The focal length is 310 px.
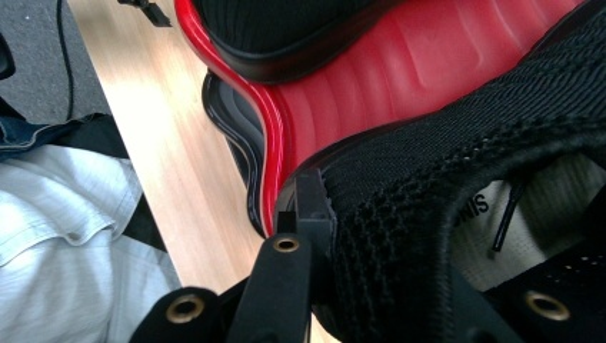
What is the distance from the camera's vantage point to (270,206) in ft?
0.718

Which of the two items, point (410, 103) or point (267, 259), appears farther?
point (410, 103)

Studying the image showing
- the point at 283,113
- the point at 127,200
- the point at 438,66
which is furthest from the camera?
the point at 127,200

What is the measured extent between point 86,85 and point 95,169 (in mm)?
641

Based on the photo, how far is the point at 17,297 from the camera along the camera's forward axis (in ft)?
1.224

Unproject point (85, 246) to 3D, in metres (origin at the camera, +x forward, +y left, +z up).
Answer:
(0.453, 0.320, -0.111)

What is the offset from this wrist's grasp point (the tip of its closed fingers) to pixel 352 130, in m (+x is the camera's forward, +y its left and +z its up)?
(0.102, -0.025, 0.034)

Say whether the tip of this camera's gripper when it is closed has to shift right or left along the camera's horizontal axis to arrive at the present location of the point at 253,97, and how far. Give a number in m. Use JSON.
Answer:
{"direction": "left", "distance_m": 0.044}

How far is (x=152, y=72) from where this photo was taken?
507 mm

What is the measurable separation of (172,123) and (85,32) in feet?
0.646

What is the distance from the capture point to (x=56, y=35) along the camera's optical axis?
989 mm

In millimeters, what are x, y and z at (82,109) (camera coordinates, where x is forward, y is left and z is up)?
(983, 703, 198)

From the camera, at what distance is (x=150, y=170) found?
0.491 meters

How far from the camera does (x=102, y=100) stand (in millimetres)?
996

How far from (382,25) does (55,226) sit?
470 millimetres

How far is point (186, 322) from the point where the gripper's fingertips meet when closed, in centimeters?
6.6

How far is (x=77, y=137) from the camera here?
1.755 feet

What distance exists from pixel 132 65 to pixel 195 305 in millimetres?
543

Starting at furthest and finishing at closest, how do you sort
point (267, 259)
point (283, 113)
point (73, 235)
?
1. point (73, 235)
2. point (283, 113)
3. point (267, 259)

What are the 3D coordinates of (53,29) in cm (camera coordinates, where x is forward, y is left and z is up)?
(98.9, 79.8, 45.5)

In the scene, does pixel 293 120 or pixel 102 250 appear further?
pixel 102 250

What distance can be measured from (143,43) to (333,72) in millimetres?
433

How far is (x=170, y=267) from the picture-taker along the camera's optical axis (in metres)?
0.551

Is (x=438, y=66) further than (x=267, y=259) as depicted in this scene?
Yes

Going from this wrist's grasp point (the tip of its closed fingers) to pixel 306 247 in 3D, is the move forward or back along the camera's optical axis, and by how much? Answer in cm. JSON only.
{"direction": "back", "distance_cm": 3.7}

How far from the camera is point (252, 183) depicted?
1.376ft

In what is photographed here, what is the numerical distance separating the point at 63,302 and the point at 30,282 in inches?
2.06
